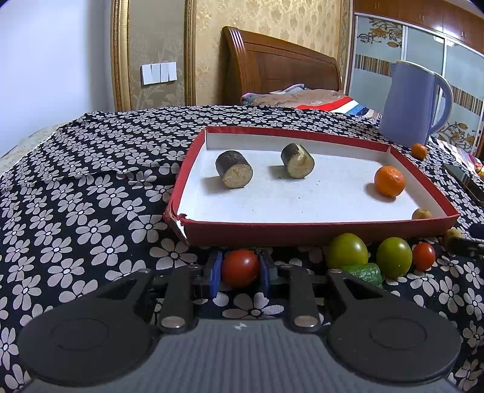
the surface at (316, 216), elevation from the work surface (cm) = 0.0
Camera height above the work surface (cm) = 13.7
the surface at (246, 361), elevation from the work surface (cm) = 7.9
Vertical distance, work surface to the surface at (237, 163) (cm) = 3.4
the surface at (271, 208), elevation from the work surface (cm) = 0.0
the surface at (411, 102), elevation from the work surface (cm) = 11.6
